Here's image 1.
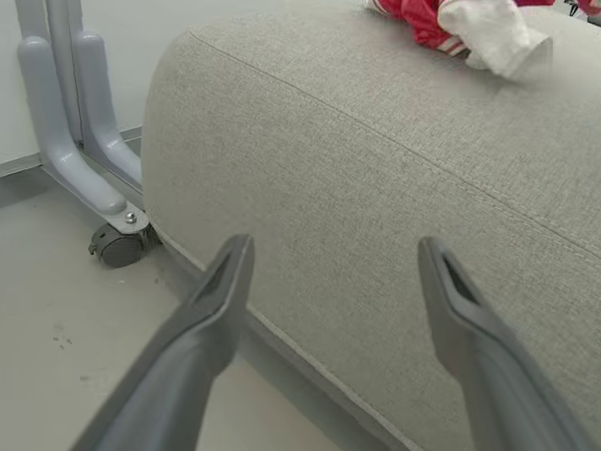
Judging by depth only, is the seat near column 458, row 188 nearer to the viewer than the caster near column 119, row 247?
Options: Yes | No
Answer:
Yes
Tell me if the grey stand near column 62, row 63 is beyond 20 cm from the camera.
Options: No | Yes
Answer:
Yes
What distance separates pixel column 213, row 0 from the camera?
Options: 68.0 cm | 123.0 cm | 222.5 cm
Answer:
68.0 cm
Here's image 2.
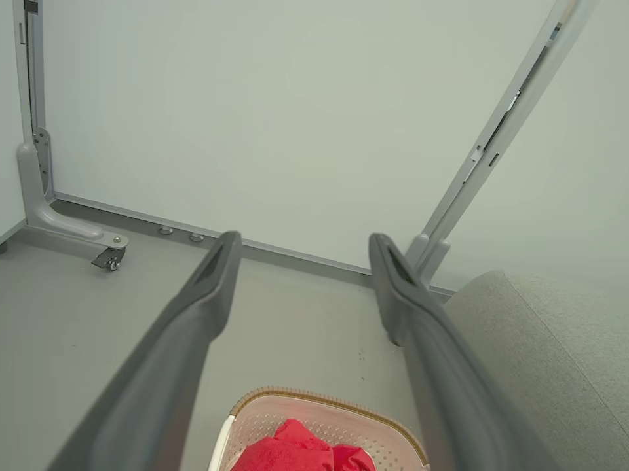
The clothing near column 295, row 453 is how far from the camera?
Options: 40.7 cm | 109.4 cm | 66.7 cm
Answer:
40.7 cm
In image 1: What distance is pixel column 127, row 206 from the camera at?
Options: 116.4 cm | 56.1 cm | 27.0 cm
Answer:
56.1 cm
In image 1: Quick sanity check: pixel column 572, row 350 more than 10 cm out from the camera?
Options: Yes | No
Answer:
Yes
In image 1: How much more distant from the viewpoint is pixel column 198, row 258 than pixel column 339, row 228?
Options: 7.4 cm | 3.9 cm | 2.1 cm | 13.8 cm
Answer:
13.8 cm
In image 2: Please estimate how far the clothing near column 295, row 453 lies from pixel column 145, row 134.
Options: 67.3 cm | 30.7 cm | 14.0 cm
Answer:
67.3 cm
